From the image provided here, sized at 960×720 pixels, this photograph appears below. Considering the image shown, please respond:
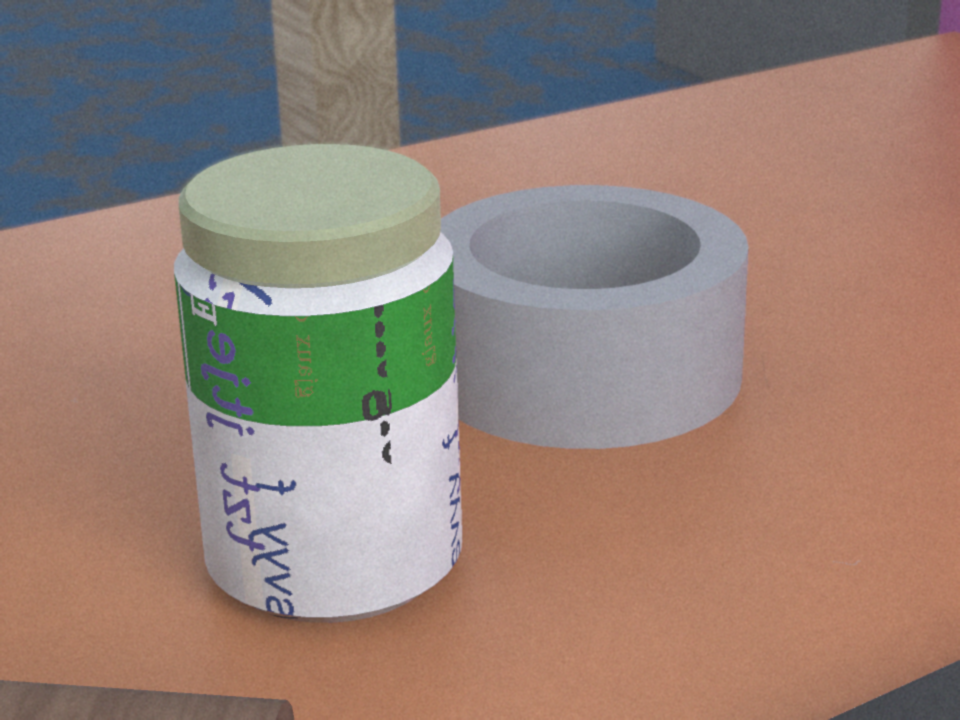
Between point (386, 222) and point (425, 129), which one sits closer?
point (386, 222)

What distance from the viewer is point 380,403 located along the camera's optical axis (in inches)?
17.40

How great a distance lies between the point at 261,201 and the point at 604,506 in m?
0.149

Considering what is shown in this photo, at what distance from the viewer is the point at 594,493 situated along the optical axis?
0.530 meters

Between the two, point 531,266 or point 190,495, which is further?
point 531,266

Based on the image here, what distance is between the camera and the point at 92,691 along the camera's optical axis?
0.406 meters

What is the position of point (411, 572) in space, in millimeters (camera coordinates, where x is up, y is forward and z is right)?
(-56, 469, -18)

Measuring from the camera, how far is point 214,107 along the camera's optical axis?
2.961 metres

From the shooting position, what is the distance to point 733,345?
1.869ft

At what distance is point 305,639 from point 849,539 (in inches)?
6.21

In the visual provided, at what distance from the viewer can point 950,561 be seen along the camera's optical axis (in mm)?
493

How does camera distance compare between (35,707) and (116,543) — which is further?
(116,543)

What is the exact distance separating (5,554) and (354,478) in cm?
12.3

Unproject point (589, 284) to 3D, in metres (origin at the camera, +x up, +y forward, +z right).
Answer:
(0.027, 0.629, 0.039)

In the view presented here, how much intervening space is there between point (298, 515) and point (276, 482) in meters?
0.011

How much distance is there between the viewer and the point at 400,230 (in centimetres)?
43.1

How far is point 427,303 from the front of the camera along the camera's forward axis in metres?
0.442
